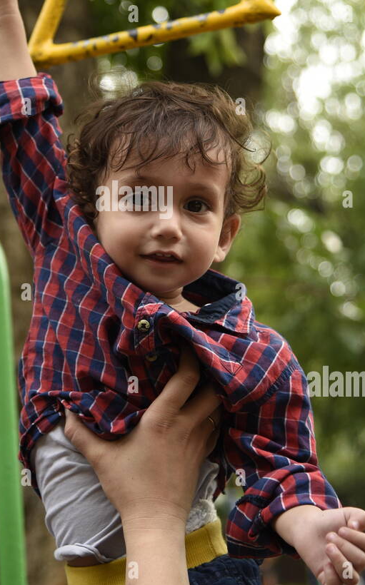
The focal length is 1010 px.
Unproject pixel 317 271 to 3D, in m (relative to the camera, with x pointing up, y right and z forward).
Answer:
(0.10, 0.63, 4.78)

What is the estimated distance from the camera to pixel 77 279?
1.07m

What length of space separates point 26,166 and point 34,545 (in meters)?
1.89

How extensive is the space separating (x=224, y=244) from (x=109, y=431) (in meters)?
0.27

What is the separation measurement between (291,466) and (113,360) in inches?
8.0

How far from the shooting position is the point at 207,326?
3.40 ft

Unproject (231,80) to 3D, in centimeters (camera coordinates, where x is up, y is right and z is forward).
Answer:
(66, 15, 316)

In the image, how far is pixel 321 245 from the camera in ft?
15.0

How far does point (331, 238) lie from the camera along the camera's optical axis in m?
5.42

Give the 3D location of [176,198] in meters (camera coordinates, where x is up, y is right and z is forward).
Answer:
(0.09, -0.01, 1.00)

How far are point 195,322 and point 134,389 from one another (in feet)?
0.30

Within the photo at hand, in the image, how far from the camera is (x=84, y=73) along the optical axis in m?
2.91

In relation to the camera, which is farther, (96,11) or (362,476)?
(362,476)

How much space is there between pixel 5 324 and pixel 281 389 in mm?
816

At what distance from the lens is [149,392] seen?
1.03m

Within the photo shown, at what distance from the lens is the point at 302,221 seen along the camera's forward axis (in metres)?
6.05

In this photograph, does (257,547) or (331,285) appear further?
(331,285)

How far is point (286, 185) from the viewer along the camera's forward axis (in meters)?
8.65

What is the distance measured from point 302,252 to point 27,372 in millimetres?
3989

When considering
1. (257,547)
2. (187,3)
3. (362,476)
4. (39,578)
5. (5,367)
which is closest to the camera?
(257,547)

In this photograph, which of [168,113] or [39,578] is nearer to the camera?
[168,113]

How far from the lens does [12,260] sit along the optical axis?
2.86m

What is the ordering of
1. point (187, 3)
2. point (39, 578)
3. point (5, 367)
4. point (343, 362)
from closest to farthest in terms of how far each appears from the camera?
point (5, 367), point (39, 578), point (187, 3), point (343, 362)
